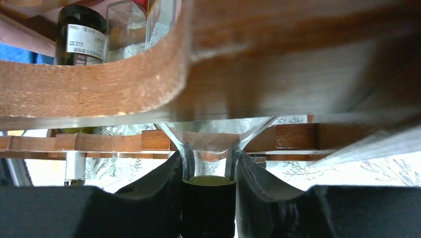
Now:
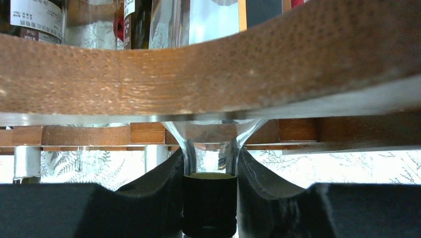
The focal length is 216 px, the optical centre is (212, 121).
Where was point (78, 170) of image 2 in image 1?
[112, 175]
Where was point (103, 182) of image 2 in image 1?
hidden
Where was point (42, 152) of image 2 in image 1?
[87, 159]
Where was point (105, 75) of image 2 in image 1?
[69, 85]
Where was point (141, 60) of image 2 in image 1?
[95, 73]
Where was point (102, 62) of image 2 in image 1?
[67, 76]
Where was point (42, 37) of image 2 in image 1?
[90, 60]
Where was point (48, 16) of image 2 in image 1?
[95, 42]
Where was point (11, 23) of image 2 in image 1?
[67, 51]
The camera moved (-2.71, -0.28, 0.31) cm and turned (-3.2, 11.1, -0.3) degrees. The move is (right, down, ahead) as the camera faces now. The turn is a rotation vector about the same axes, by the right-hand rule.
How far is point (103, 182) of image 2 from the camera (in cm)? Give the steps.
Same point in image 1: hidden, so can't triangulate
Depth by eye ≈ 30.4 cm
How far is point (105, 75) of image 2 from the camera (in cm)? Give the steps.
Same point in image 1: (69, 85)
Lens distortion: small
Corrected for the turn = (69, 85) rotated by (3.2, -11.1, 0.3) degrees = (-3, 64)
Shift in x = -3 - 105 = -108 px
Pixels from centre = -3 - 212 = -215 px
Depth = (focal length · move right - pixels from centre · move ahead) / shift = (216 · (-2.71) - (-215) · 0.31) / (-108) = (-585.36 - (-66.65)) / (-108) = -518.71 / (-108) = 4.8 cm
